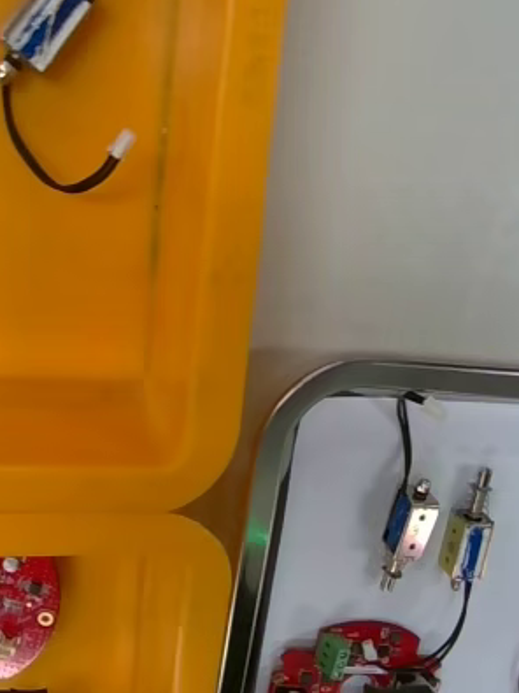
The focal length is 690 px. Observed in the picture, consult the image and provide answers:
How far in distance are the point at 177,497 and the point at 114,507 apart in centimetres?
1.9

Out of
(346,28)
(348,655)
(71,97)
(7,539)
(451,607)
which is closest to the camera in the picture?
(7,539)

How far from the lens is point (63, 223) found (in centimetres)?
24.1

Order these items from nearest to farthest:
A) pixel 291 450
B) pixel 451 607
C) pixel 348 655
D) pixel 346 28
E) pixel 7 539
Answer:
pixel 7 539
pixel 346 28
pixel 291 450
pixel 348 655
pixel 451 607

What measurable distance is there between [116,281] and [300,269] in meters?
0.07

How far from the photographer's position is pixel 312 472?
294 mm

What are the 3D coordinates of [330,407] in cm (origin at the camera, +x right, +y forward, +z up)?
(2.9, 28.8, -2.6)

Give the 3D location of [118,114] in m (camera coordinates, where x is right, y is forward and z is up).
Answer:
(-0.048, 0.235, 0.078)

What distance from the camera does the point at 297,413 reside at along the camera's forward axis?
254 mm

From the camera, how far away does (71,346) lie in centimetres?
25.3

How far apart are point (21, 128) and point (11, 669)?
209mm

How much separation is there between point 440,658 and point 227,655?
4.87 inches

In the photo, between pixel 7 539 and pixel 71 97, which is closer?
pixel 7 539

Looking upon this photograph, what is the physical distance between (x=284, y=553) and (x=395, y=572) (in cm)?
5.1

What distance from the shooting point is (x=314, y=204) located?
0.871 feet

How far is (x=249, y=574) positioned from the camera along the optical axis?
0.882 feet

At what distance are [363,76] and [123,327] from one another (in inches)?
4.97

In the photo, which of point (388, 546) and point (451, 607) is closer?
point (388, 546)

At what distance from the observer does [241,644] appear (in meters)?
0.28

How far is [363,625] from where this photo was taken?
0.32m

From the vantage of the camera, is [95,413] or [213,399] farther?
[95,413]

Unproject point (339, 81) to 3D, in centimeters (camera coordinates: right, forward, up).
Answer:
(2.8, 25.5, 9.5)

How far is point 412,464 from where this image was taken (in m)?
0.31
